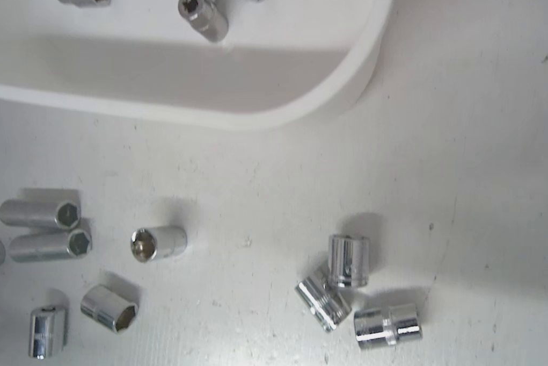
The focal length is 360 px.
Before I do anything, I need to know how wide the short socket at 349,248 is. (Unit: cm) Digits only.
1.9
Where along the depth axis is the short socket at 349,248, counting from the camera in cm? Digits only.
16.5
